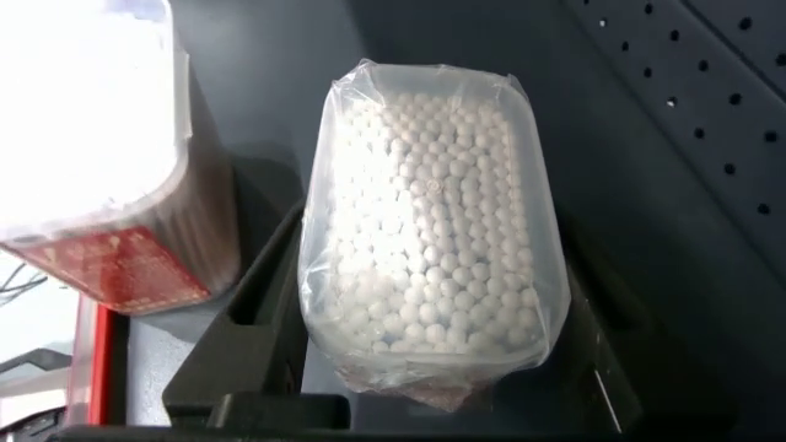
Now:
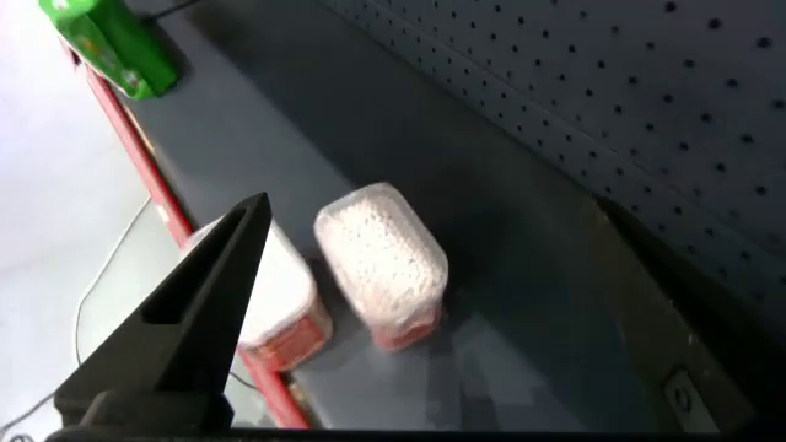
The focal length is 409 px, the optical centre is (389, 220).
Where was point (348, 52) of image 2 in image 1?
out of view
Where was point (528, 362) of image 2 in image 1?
out of view
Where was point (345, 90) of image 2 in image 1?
out of view
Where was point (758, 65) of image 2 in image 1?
out of view
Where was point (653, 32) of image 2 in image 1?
out of view
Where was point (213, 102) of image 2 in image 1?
out of view
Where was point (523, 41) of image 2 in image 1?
out of view
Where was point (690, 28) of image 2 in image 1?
out of view
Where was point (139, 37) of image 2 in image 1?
out of view
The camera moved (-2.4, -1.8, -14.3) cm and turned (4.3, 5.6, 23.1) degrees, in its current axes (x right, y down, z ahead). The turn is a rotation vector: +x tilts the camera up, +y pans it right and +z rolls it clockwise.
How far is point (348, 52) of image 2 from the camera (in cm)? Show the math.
Same point in image 1: out of view, so can't triangulate
Depth by eye ≈ 50.9 cm
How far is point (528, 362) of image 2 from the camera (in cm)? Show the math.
Same point in image 1: out of view, so can't triangulate
Depth by eye ≈ 27.3 cm
